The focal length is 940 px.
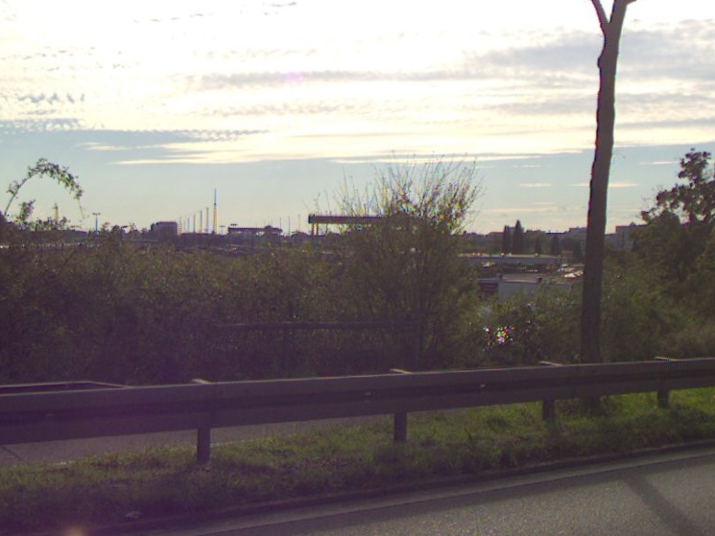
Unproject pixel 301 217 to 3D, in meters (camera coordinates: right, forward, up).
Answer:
(-0.82, 13.53, 0.69)

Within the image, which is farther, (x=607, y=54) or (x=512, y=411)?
(x=607, y=54)

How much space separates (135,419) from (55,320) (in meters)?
3.59

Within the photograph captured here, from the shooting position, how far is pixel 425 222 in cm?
1332

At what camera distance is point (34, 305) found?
28.6 feet

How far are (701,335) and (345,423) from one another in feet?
42.3

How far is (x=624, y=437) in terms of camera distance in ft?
29.6

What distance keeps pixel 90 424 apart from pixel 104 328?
3602mm

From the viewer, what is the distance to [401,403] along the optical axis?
25.3 ft

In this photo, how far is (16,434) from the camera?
18.3 ft

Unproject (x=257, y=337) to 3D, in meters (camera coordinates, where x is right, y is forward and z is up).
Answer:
(-1.25, 11.73, -0.83)

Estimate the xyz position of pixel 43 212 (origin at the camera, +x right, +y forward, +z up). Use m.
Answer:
(-3.57, 10.39, 0.61)

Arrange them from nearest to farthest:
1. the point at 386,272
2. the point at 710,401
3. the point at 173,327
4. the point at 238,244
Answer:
the point at 173,327 < the point at 710,401 < the point at 238,244 < the point at 386,272

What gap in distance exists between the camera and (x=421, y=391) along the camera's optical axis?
790 cm

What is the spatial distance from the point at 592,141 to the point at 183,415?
19.6 feet

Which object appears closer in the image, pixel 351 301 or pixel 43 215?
pixel 43 215

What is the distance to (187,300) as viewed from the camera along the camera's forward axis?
9929 mm

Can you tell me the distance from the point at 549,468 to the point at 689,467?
1.19 m

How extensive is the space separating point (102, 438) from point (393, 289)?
21.7 ft

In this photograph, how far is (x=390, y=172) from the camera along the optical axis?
13298mm

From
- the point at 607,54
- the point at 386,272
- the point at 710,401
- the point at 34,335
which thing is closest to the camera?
the point at 34,335

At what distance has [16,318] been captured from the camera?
9.00 m

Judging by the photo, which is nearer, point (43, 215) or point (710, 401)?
point (43, 215)
